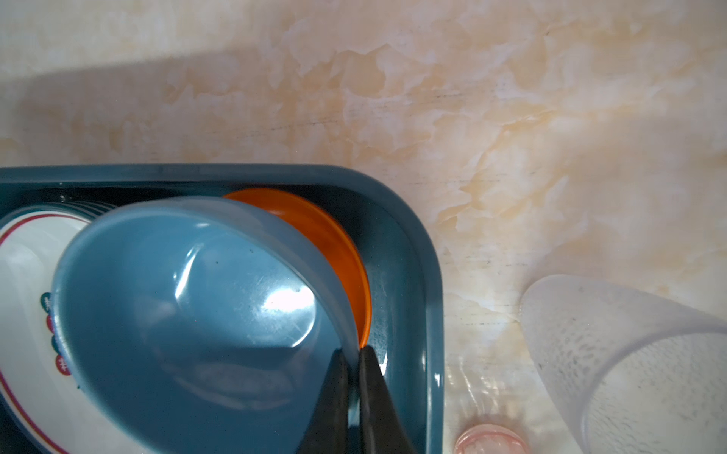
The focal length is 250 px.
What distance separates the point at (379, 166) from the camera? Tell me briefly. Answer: The estimated depth of the point at (379, 166) from the camera is 6.8 inches.
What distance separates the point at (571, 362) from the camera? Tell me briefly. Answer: The estimated depth of the point at (571, 362) from the camera is 4.2 inches.
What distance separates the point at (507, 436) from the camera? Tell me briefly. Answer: The estimated depth of the point at (507, 436) from the camera is 7.1 inches.
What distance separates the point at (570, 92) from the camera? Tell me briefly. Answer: The estimated depth of the point at (570, 92) from the camera is 5.9 inches.
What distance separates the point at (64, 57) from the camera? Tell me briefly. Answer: The estimated depth of the point at (64, 57) from the camera is 8.0 inches.
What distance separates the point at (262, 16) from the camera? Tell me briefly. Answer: The estimated depth of the point at (262, 16) from the camera is 6.8 inches.
